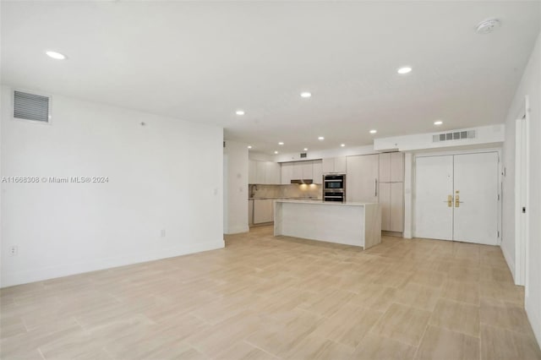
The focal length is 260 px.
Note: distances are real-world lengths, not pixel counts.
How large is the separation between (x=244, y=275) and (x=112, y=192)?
2.62 metres

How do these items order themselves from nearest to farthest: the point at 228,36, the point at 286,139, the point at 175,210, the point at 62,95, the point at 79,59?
the point at 228,36 → the point at 79,59 → the point at 62,95 → the point at 175,210 → the point at 286,139

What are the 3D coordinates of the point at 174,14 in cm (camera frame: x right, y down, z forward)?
(-75, -130, 204)

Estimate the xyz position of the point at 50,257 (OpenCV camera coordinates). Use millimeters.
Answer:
(-3212, 1128, 3801)

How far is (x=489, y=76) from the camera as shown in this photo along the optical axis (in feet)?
10.3

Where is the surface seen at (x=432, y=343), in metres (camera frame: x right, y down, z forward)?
(1.37, 1.38, 2.20)

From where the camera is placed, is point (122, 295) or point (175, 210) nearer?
point (122, 295)

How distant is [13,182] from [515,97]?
23.4ft

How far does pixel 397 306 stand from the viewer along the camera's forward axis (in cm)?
290

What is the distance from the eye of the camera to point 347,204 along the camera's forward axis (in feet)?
19.2

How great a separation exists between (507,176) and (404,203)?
2870 mm

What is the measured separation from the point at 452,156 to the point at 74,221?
820 cm

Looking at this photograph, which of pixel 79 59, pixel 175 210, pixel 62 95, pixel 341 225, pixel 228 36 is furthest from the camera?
pixel 341 225

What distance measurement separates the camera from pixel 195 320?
8.43 feet

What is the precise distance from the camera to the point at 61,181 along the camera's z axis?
12.8ft

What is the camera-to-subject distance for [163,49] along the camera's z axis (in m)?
2.56

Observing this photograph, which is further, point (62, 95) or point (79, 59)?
point (62, 95)

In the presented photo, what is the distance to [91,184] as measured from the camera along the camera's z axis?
4.16 meters

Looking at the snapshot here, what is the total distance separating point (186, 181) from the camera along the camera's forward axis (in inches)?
210

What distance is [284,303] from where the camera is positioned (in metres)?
2.95

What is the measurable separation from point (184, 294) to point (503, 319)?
3471mm

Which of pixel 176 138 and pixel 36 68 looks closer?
pixel 36 68

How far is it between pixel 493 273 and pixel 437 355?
3012 mm
